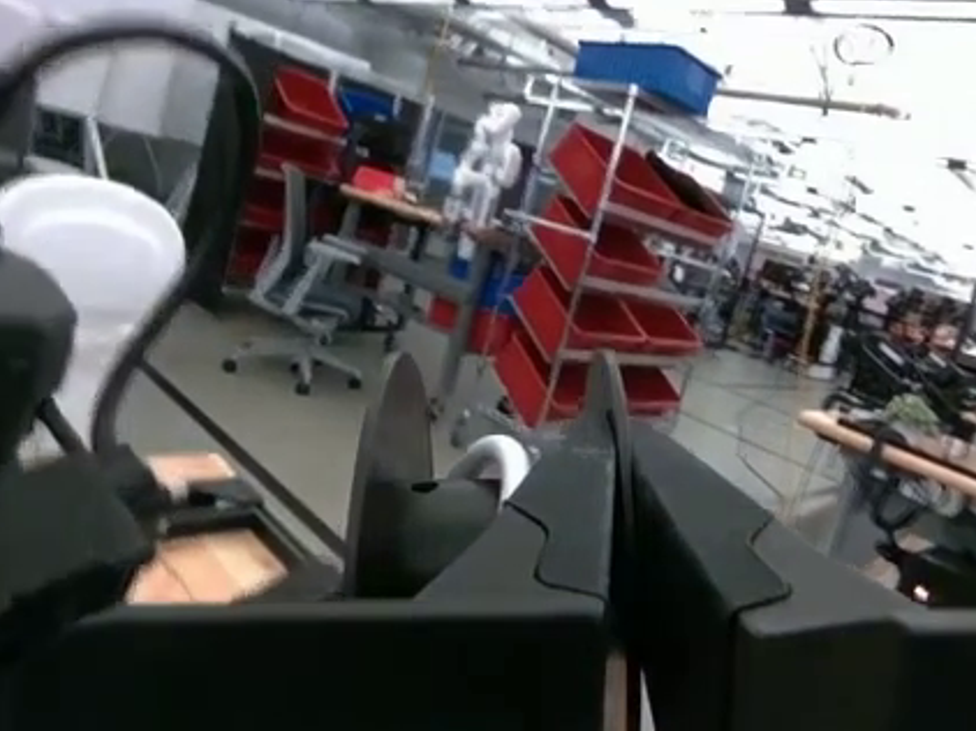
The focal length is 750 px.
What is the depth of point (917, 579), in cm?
222.4
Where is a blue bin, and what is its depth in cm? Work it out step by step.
Location: (662, 68)
Endpoints: (582, 46), (715, 91)
Size in pixels = √((715 - 582)² + (91 - 46)²) = 140 px
Physical size ≈ 61.3 cm
Distance from the camera = focal length · physical size / size in pixels = 750 · 61.3 / 140 = 328.4 cm
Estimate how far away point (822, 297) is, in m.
5.460
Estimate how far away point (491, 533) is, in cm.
6.9
